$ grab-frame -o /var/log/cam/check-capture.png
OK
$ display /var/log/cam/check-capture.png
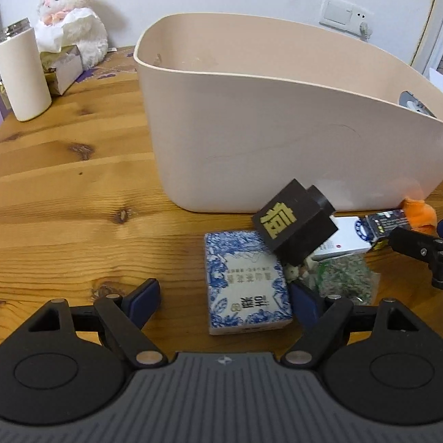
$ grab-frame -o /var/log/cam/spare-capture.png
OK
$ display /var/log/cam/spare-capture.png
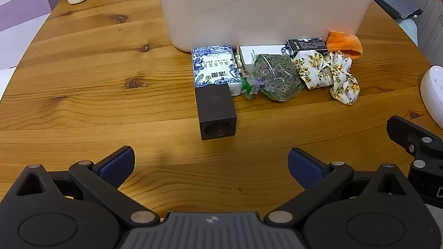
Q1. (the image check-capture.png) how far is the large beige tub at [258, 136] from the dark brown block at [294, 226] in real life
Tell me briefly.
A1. Best guess: 5.4 cm.

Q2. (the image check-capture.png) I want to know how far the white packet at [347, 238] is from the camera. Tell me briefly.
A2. The white packet at [347, 238] sits about 18.0 cm away.

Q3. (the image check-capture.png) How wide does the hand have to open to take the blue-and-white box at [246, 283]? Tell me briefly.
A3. 4.7 cm or so.

